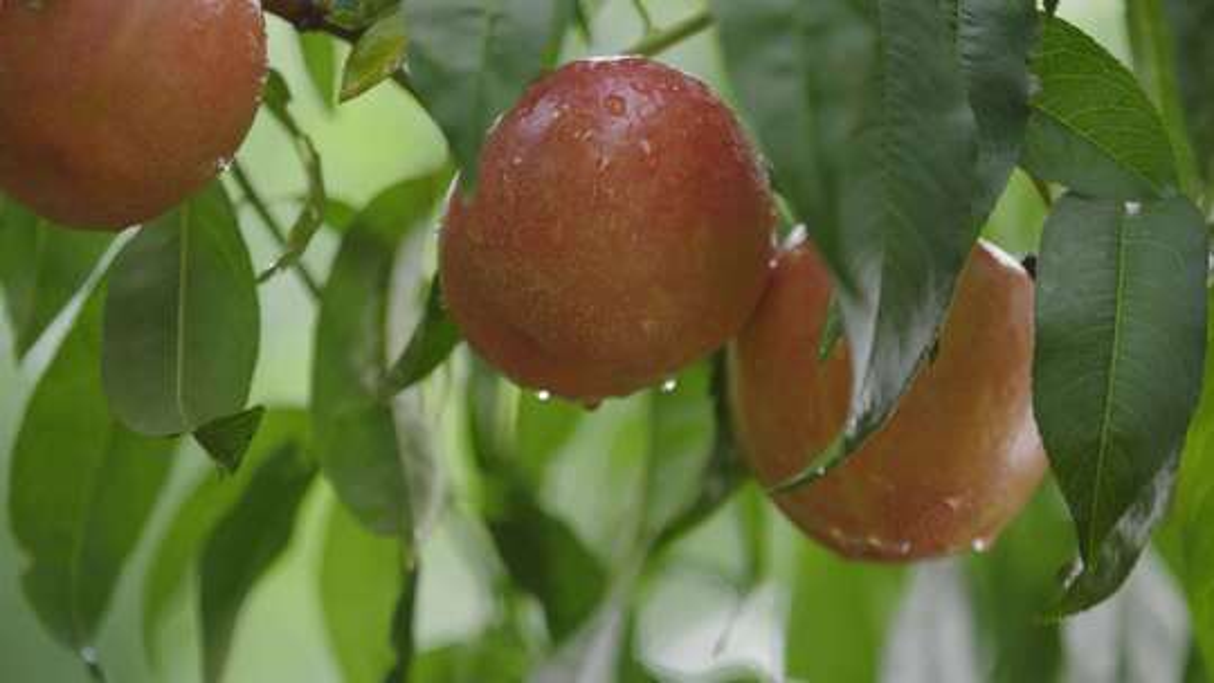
What's the minimum gripper opening that fits around the ripe peach seen at (608, 230)?
A. 12.6cm
B. 22.2cm
C. 7.2cm
D. 4.1cm
C. 7.2cm

width of the green leaf seen at (1116, 371)?
A. 3.3cm
B. 6.2cm
C. 1.7cm
A. 3.3cm

